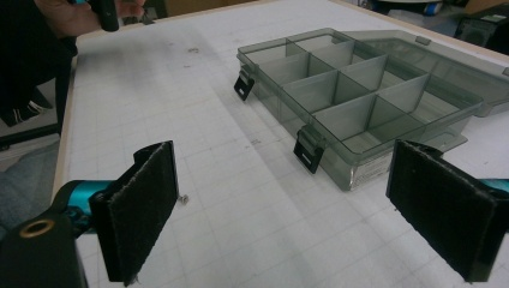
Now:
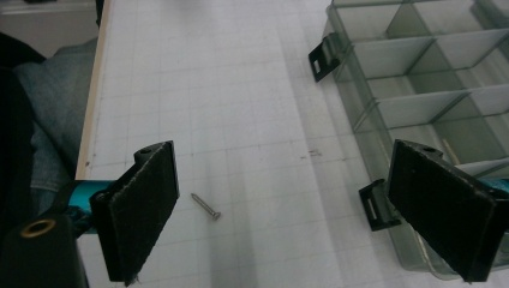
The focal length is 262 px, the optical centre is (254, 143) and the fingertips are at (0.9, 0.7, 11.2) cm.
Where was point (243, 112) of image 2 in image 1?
[193, 132]
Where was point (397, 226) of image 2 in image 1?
[323, 155]
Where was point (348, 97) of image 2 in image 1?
[270, 105]
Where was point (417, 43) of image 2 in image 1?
[301, 57]
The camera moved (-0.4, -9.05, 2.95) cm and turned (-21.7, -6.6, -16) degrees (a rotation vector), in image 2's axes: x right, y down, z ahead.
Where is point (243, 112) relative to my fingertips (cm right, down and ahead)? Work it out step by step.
Same point in image 1: (193, 132)
Lens distortion: small
Without the rotation = (193, 132) rotated by (21.7, 6.6, 16) degrees = (240, 14)
Parallax in y = 14 − 112 = -98 px
Pixels from centre = 14 − 143 = -129 px
Depth = (focal length × move down − pixels from centre × move ahead) / parallax = (262 × (-9.05) − (-129) × 2.95) / (-98) = (-2371.1 − (-380.55)) / (-98) = -1990.55 / (-98) = 20.3 cm
Right of the camera = (x − centre x) × depth / focal length = (243 − 254) × 20.3 / 262 = -0.9 cm
Down from the camera = (y − centre y) × depth / focal length = (112 − 143) × 20.3 / 262 = -2.4 cm
Offset = (right, down, depth) − fingertips = (-0.9, -2.4, 20.3) − (0.9, 0.7, 11.2) = (-1.8, -3.1, 9.1) cm
Would closing now pinch that exact spot? no
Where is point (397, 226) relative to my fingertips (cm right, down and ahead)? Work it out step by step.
Same point in image 1: (323, 155)
Lens distortion: small
Without the rotation = (323, 155) rotated by (21.7, 6.6, 16) degrees = (368, 78)
Parallax in y = 78 − 226 = -148 px
Pixels from centre = 78 − 143 = -65 px
Depth = (focal length × move down − pixels from centre × move ahead) / parallax = (262 × (-9.05) − (-65) × 2.95) / (-148) = (-2371.1 − (-191.75)) / (-148) = -2179.35 / (-148) = 14.7 cm
Right of the camera = (x − centre x) × depth / focal length = (397 − 254) × 14.7 / 262 = 8.0 cm
Down from the camera = (y − centre y) × depth / focal length = (226 − 143) × 14.7 / 262 = 4.7 cm
Offset = (right, down, depth) − fingertips = (8.0, 4.7, 14.7) − (0.9, 0.7, 11.2) = (7.1, 4.0, 3.5) cm
Would closing now pinch that exact spot? no
